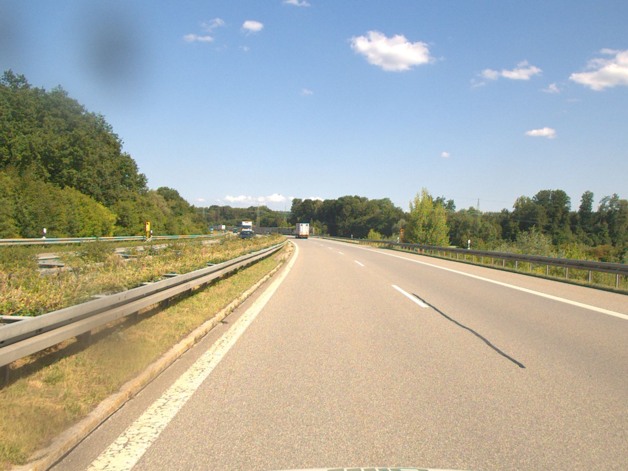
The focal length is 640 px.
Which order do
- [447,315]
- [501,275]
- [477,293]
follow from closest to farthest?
[447,315] < [477,293] < [501,275]

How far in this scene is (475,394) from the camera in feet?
19.9

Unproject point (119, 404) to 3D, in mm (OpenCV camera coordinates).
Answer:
(-1702, 1406, 5659)

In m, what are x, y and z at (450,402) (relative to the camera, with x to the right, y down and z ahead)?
(1.24, 1.45, 5.74)

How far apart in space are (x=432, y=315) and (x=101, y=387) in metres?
7.57

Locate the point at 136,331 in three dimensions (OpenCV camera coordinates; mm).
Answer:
(-2376, 1223, 8651)

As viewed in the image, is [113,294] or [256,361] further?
[113,294]

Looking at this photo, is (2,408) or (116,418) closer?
(2,408)

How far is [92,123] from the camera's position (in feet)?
242

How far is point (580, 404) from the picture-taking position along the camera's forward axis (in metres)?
5.68

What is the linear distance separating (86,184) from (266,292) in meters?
52.3

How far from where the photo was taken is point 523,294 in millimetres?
16309

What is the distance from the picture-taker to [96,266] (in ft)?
31.7

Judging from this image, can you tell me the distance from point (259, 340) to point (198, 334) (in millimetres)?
890

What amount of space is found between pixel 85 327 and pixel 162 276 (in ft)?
13.6

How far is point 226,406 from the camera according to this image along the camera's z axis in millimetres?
5733

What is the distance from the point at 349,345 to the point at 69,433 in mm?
4649

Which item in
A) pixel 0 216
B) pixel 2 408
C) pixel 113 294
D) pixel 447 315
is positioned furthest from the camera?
pixel 0 216

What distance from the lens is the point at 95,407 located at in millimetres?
5389

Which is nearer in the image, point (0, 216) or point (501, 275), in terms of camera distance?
point (501, 275)

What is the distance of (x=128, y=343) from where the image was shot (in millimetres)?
8000

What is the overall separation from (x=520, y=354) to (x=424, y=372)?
1801mm

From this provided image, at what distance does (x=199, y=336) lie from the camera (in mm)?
9230
